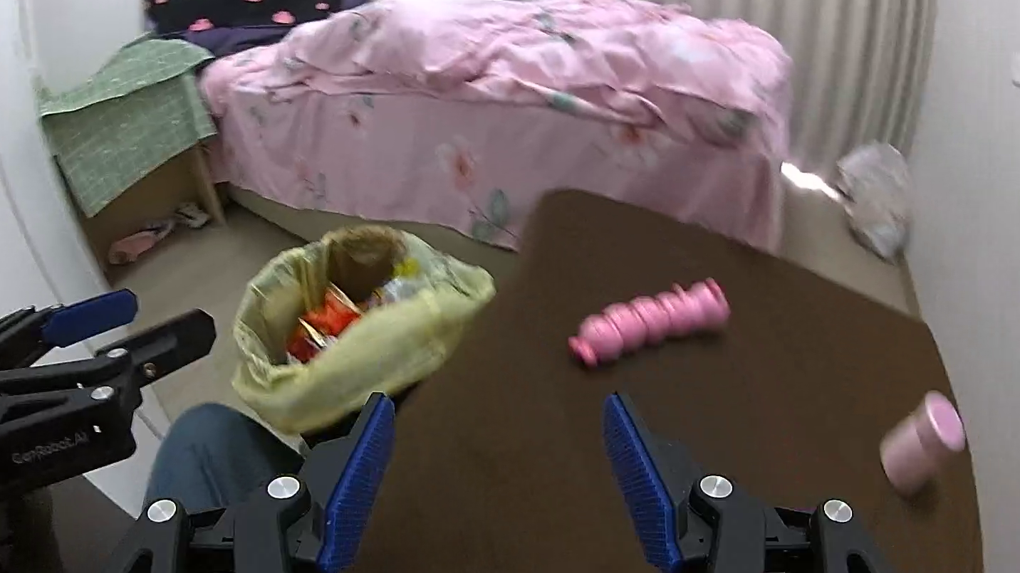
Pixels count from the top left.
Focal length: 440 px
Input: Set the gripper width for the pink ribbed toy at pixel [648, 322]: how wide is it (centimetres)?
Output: About 4.0 centimetres across.
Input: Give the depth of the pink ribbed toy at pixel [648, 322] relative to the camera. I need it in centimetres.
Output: 32.9 centimetres or so.
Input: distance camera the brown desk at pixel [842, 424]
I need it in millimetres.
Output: Looks like 274 millimetres.
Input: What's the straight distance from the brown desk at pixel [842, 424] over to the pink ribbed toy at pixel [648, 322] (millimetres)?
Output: Best guess: 200 millimetres.
